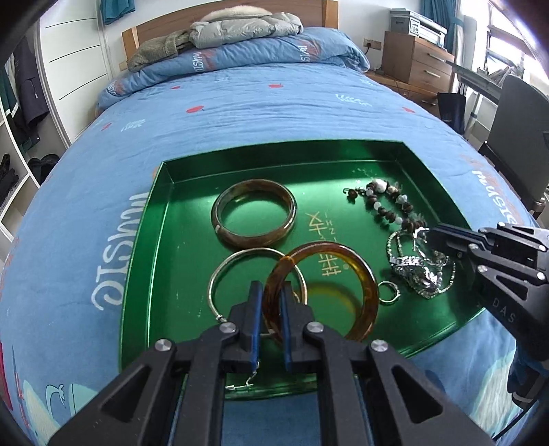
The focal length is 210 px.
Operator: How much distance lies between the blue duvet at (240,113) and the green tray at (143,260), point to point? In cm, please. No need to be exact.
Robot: 33 cm
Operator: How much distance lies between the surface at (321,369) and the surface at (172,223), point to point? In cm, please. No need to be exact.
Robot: 18 cm
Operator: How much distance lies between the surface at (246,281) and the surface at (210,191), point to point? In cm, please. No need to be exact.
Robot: 11 cm
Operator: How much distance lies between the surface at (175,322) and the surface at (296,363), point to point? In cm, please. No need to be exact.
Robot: 11 cm
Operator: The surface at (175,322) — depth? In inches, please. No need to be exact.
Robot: 5 in
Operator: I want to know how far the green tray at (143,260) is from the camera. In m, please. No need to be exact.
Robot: 0.15 m
